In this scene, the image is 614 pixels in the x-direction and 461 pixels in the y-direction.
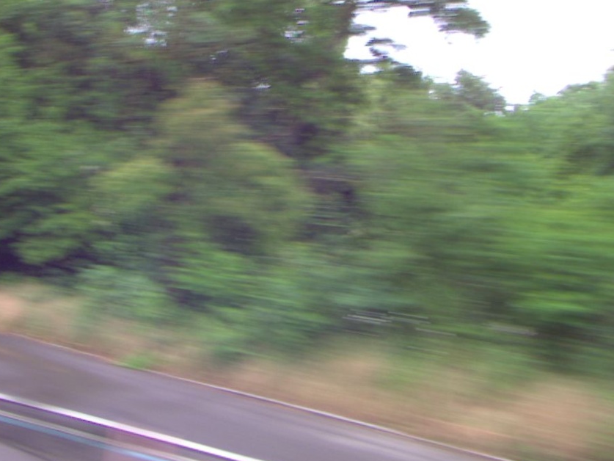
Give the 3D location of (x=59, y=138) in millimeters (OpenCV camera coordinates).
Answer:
(-3923, -1420, 11139)

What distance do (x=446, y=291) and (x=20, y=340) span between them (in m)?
5.90

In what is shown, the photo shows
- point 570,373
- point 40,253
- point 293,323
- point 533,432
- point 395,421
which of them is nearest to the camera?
point 533,432

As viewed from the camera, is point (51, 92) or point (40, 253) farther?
point (51, 92)

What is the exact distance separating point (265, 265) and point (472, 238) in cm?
364

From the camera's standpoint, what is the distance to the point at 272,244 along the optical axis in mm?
10489

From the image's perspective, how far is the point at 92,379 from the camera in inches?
316

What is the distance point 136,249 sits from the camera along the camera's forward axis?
1156 centimetres

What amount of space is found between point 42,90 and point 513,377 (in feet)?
32.9

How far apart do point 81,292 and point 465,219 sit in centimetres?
624

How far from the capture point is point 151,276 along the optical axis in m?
10.4

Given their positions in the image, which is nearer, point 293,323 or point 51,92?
point 293,323

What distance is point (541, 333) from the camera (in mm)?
8913

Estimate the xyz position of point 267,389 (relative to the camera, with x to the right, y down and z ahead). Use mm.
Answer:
(-456, 1747, 8222)

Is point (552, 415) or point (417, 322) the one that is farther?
point (417, 322)

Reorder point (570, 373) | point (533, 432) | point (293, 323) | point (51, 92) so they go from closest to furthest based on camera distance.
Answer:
point (533, 432)
point (570, 373)
point (293, 323)
point (51, 92)

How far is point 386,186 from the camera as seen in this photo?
26.5ft

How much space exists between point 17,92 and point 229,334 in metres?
6.64

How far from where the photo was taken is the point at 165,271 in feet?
34.0

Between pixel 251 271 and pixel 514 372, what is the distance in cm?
426

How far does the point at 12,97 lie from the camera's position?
39.6 ft

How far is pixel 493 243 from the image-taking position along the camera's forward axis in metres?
7.70

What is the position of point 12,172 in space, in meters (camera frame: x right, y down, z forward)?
(-4.83, -0.93, 11.41)
